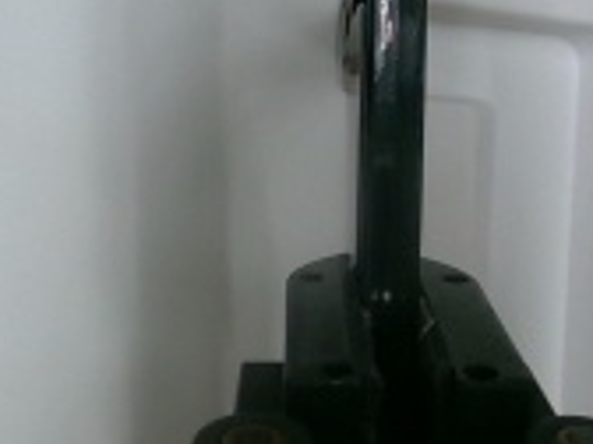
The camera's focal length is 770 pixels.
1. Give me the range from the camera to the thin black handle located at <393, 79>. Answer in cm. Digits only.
9
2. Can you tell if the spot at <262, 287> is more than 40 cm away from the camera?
Nope
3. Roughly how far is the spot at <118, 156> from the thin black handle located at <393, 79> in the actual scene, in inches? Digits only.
4
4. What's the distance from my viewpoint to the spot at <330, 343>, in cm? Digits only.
8
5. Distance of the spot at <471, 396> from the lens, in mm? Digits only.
75
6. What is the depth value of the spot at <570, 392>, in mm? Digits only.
221
